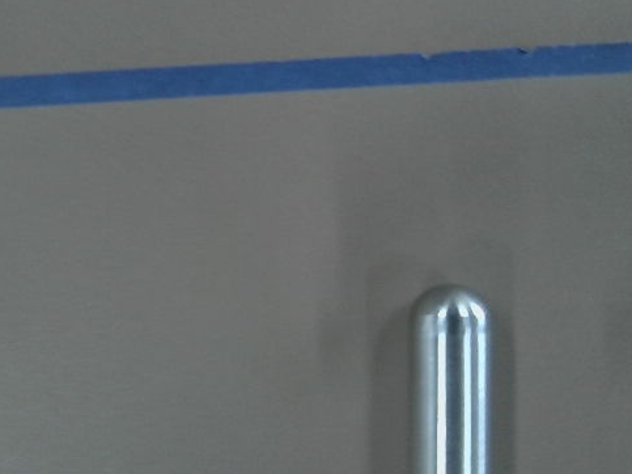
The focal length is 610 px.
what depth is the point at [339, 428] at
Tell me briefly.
Looks like 8.0 inches.
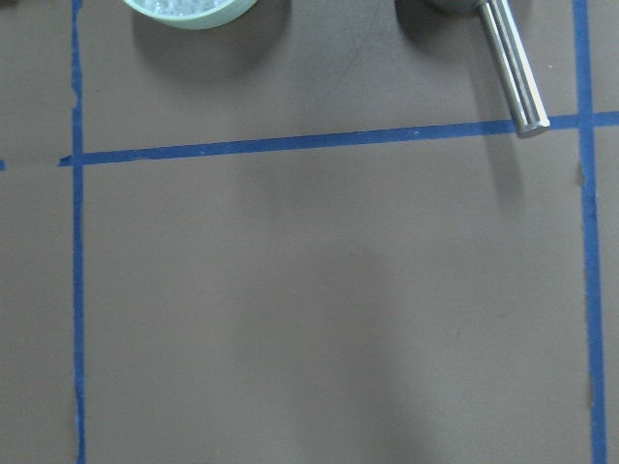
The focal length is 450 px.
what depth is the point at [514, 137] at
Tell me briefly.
Looks like 12.9 inches.
